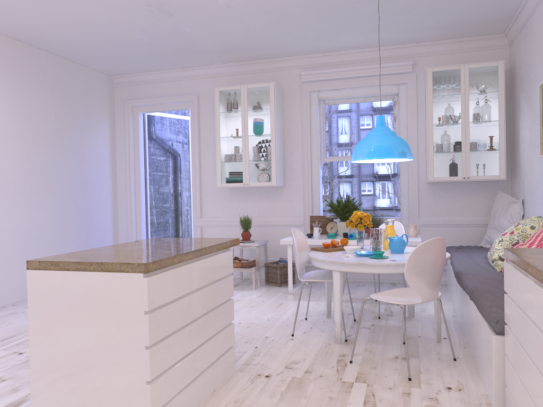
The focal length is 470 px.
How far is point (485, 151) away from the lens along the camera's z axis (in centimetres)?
522

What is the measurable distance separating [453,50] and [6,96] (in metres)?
5.14

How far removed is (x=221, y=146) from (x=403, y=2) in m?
2.76

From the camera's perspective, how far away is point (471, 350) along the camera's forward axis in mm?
3274

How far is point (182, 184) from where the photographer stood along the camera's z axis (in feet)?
25.1

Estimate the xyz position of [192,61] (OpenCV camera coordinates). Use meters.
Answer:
(-1.05, -1.90, 6.26)

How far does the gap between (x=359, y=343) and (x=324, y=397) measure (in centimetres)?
98

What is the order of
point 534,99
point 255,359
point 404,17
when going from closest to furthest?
1. point 255,359
2. point 534,99
3. point 404,17

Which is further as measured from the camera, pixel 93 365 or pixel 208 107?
pixel 208 107

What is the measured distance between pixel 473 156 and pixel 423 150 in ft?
2.19

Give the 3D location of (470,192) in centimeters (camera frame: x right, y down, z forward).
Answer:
(239, -13, 564)

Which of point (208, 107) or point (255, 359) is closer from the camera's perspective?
point (255, 359)

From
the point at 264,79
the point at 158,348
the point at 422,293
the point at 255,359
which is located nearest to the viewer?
the point at 158,348

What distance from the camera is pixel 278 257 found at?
250 inches

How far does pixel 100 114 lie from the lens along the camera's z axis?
6.68 m

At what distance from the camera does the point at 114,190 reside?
275 inches

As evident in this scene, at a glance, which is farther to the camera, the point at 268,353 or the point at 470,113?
the point at 470,113

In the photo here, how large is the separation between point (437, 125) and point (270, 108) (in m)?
2.00

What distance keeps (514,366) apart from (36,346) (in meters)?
2.23

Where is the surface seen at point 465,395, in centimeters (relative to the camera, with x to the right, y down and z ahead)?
(107, 106, 260)

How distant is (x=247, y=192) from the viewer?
21.1ft

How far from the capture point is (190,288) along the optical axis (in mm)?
2463

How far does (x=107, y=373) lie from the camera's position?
214cm
